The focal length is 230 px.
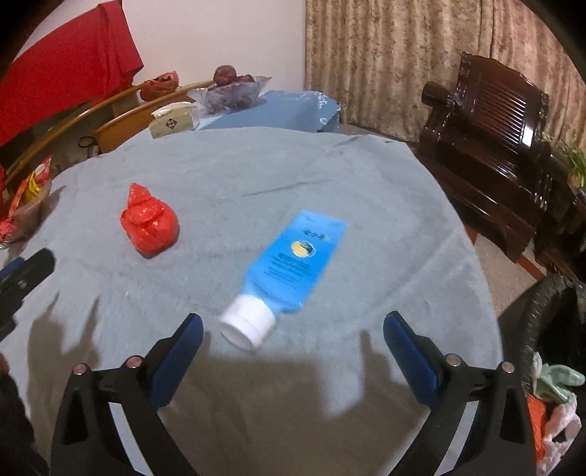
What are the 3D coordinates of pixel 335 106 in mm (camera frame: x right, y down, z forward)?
(166, -572, 752)

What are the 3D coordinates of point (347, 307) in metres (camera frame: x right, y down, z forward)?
(0.036, 0.038, 0.145)

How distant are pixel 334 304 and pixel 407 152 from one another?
285 millimetres

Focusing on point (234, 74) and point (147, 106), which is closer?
point (234, 74)

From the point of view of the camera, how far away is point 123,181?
12.04 inches

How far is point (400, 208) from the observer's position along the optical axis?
0.689ft

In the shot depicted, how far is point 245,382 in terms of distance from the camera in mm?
115

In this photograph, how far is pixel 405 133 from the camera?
1625 millimetres

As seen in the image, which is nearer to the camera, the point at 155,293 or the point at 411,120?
the point at 155,293

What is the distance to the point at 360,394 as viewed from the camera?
106mm

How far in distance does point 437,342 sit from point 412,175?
20.7 centimetres

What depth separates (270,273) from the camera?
158 millimetres

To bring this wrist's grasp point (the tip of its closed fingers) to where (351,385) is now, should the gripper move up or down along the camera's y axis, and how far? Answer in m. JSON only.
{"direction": "down", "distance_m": 0.041}

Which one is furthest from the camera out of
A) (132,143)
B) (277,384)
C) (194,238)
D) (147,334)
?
(132,143)

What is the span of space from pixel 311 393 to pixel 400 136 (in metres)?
2.144

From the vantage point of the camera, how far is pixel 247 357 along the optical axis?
0.411 ft

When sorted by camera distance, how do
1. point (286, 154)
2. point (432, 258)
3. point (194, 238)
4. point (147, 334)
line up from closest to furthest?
point (147, 334) → point (432, 258) → point (194, 238) → point (286, 154)

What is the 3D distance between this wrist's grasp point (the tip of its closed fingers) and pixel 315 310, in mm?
21

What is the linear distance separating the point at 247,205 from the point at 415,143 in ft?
6.564

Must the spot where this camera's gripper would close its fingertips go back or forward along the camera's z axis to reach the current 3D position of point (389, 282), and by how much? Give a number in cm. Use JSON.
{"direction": "forward", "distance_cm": 2.5}

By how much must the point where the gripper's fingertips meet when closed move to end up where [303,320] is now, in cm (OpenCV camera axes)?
(0.5, 0.9, 1.1)

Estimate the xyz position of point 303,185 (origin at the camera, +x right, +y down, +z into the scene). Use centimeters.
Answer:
(1.1, -7.2, 24.3)

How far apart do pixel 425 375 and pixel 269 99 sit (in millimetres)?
810

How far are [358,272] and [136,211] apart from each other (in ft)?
0.660

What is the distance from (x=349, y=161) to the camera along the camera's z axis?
0.279 meters

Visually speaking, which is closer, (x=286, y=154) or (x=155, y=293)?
(x=155, y=293)

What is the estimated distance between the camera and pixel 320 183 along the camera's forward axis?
9.59 inches
